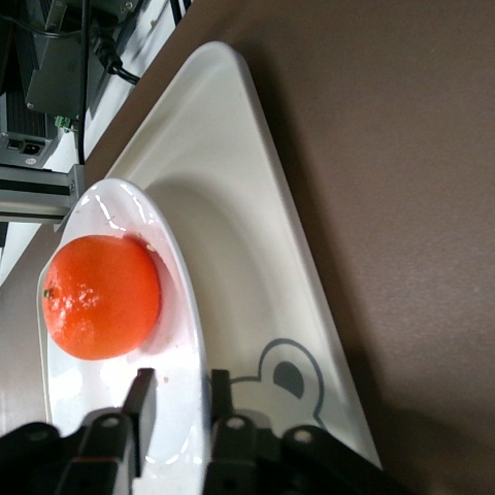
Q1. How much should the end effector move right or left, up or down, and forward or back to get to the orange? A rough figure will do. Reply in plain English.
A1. 0.05 m left, 0.03 m up and 0.05 m forward in the gripper frame.

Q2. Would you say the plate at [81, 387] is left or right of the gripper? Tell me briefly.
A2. Easy: left.

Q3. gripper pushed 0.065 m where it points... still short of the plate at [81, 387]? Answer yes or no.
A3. yes

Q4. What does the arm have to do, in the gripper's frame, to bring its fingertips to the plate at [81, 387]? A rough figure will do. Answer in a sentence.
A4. The TCP reaches the plate at [81, 387] after a tool-frame translation of 0.09 m left, 0.07 m down and 0.15 m forward.

